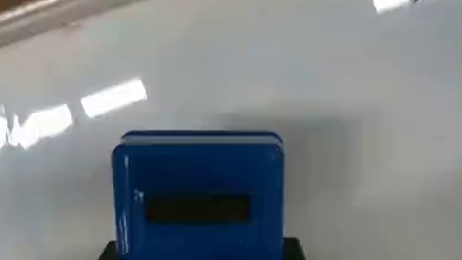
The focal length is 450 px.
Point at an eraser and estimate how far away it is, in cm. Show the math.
Pixel: (200, 210)
Opposite edges: (119, 252), (281, 252)
Apparent span = 281 - 119 = 162 px
Real span ≈ 4.6 cm
Depth = focal length * real span / apparent span = 450 * 4.6 / 162 = 12.8 cm
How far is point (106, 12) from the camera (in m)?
0.198
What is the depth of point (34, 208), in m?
0.208
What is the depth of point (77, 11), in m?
0.200
